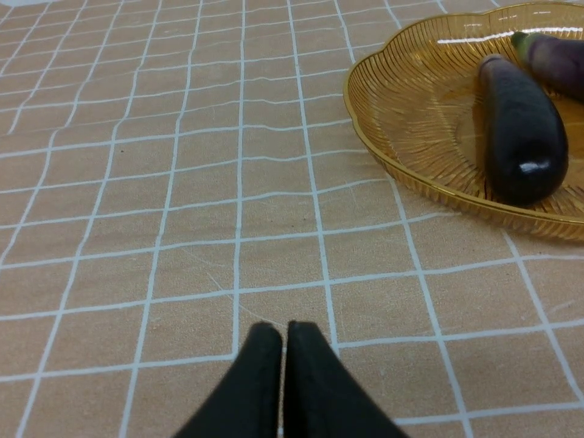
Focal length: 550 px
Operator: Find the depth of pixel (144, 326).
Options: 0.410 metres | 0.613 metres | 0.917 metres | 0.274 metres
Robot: 0.274 metres
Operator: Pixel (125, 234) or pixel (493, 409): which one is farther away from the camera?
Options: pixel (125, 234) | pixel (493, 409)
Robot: pixel (125, 234)
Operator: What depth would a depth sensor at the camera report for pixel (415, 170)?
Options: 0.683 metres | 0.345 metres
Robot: 0.345 metres
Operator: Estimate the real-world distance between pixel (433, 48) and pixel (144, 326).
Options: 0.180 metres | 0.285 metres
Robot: 0.285 metres
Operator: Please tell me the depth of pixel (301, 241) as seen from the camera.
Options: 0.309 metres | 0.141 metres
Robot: 0.309 metres
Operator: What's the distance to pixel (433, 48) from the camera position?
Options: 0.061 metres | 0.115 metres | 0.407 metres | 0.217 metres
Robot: 0.407 metres
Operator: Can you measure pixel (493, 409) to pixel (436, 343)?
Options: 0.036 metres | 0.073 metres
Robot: 0.036 metres
